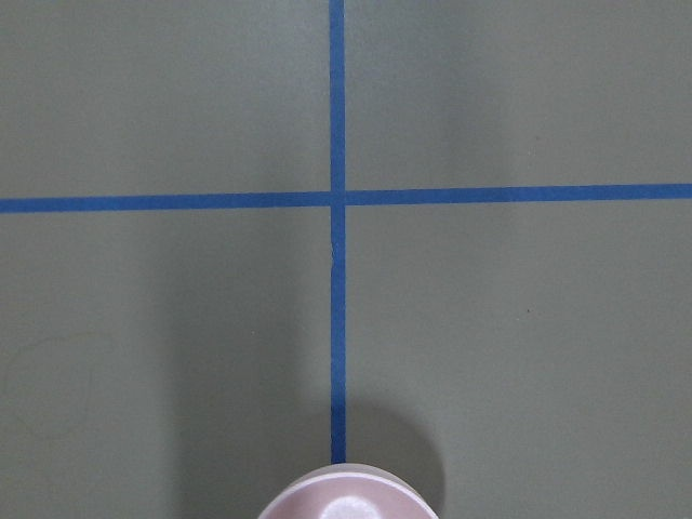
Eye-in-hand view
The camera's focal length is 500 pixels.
Report the depth value at the point at (223, 96). Reply in plain English.
That's 34.3 centimeters.
How far away from the viewer does the point at (371, 184) sit? Reply in plain English.
Close to 34.0 centimeters.
The point at (540, 116) and the point at (371, 184): distance? Reply in plain English.
I'd say 12.2 centimeters.
Tell me the distance from the viewpoint to the point at (421, 193). Reply in plain English.
Roughly 33.8 centimeters from the viewpoint.
What's the distance to the point at (321, 168) from the camera position? Reply in plain English.
Its depth is about 34.1 centimeters.
What is the distance between the camera and the point at (540, 116)? Reply in plain English.
It's about 33.6 centimeters away.
Along the viewing direction, how far away is the point at (563, 498)? Reply in plain English.
Roughly 33.3 centimeters from the viewpoint.
I'd like the distance from the camera to the point at (176, 264). Reply in plain English.
It's 34.3 centimeters away.
